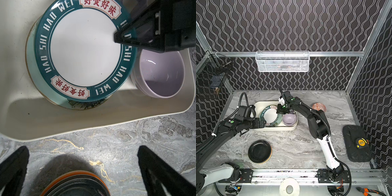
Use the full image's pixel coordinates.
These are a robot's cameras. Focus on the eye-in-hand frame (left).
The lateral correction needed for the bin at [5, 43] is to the left.
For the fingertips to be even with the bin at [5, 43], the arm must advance 0.167 metres.
